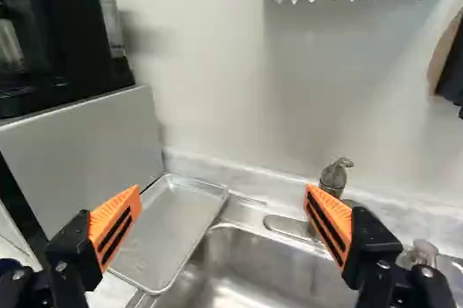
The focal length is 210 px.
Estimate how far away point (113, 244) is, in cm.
14.0
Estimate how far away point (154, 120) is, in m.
0.59
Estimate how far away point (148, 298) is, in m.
0.39
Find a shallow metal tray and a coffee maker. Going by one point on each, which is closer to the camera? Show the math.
Shallow metal tray: pixel (182, 206), depth ~ 59.7 cm
Coffee maker: pixel (17, 3), depth ~ 33.4 cm
Compare the depths: 33.4 < 59.7
Closer to the camera: coffee maker
